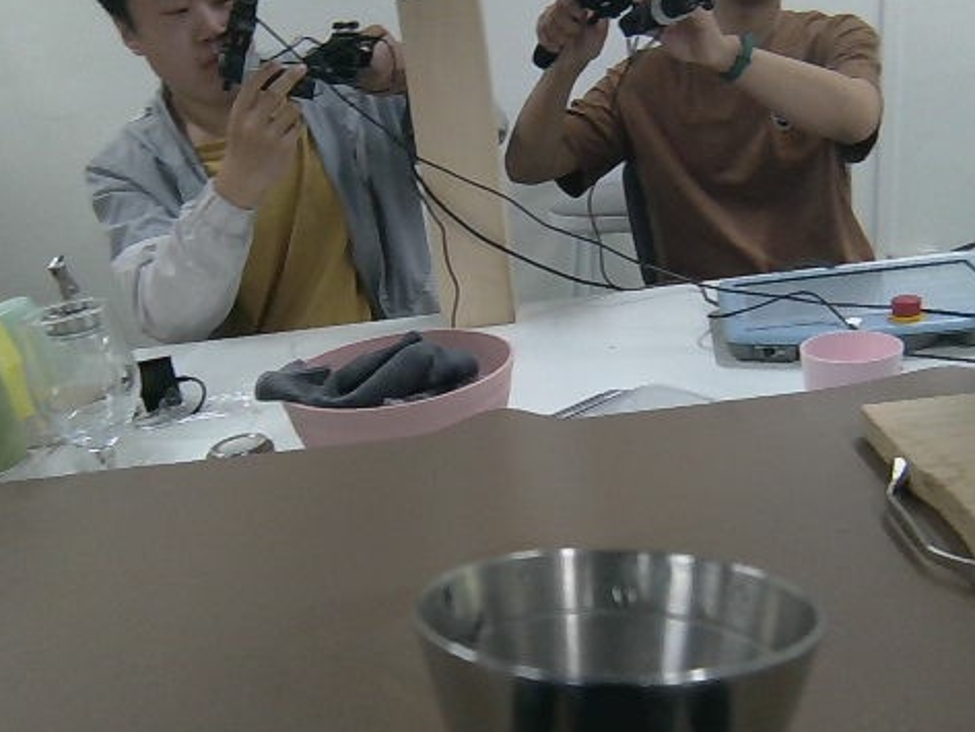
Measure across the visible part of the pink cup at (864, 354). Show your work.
Physical size ≈ 8.4 cm
Edges: (803, 363), (903, 349)
Size in pixels = √((903 - 803)² + (363 - 349)²) = 101 px
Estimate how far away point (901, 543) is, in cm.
47.5
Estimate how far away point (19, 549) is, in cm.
59.9
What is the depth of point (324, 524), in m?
0.576
